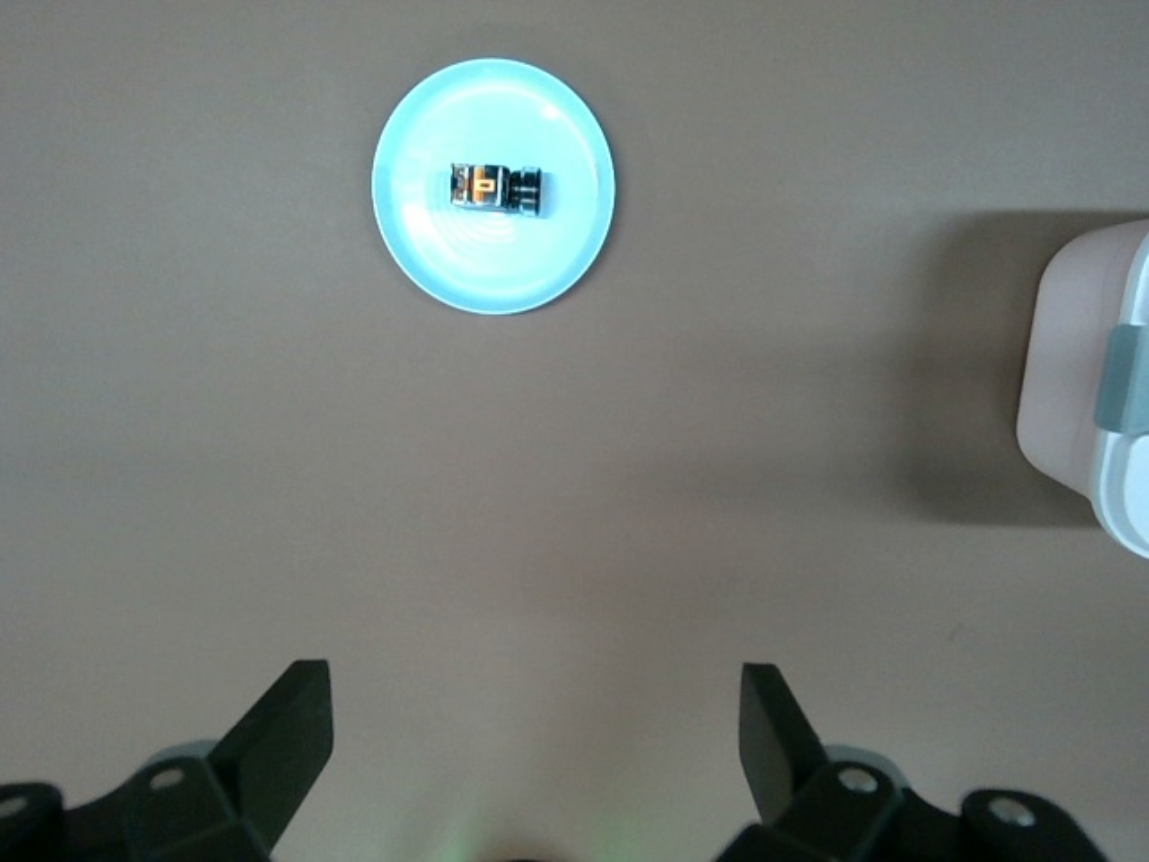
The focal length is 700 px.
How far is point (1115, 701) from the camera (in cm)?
62.9
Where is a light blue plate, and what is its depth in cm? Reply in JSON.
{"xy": [480, 112], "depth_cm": 52.7}
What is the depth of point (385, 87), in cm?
52.9
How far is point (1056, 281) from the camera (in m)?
0.516
